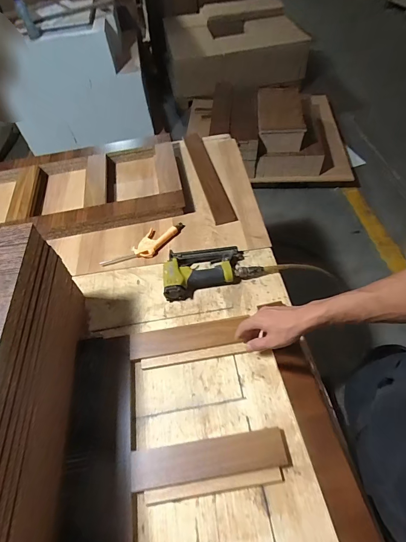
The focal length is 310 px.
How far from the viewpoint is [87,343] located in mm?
684

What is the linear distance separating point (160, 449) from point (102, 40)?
2424 millimetres

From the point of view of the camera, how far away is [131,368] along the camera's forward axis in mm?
666

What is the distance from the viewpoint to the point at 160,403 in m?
0.622

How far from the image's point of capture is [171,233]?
0.878 metres

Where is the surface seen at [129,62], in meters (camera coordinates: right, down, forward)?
(-0.551, -1.574, 2.352)

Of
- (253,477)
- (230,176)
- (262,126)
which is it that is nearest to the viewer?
(253,477)

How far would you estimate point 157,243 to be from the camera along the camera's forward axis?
0.853 meters

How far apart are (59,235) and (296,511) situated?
84.9 cm

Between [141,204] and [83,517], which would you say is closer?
[83,517]

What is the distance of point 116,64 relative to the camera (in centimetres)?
216.7

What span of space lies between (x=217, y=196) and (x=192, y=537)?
79.5 cm

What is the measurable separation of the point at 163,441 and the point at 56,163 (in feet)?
3.157

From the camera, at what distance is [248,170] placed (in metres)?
2.103

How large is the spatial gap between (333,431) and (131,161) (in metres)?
1.016

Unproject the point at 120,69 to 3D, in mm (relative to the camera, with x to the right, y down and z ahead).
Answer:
(-588, -1428, 2210)

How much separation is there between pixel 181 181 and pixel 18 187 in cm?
55.8

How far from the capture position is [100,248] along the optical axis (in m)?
0.903

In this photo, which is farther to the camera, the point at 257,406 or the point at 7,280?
the point at 257,406

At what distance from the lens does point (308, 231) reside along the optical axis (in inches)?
78.35

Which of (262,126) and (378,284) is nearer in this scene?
(378,284)

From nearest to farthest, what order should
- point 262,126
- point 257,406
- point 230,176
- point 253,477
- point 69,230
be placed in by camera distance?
1. point 253,477
2. point 257,406
3. point 69,230
4. point 230,176
5. point 262,126

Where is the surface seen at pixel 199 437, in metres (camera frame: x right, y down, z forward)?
(-0.006, 0.309, 0.580)
